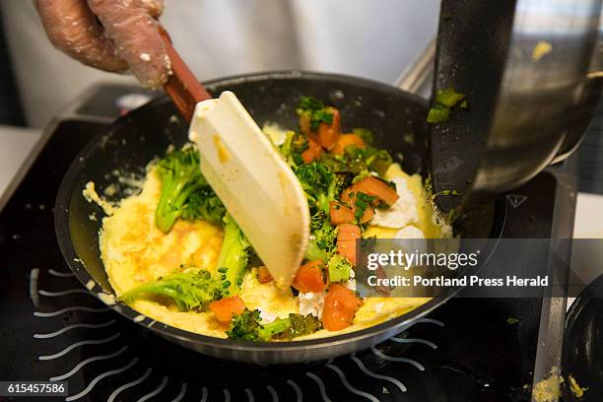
Of the pair the black frying pan at [264, 107] and the broccoli floret at [180, 289], the one farther out is the black frying pan.
Seen from the camera, the diced tomato at [339, 307] lies at a depth of 0.50 m.
The distance between the lens and the omelette at [256, 289] is 0.53 m.
A ruler laid along the omelette at [256, 289] would read about 0.19 m.
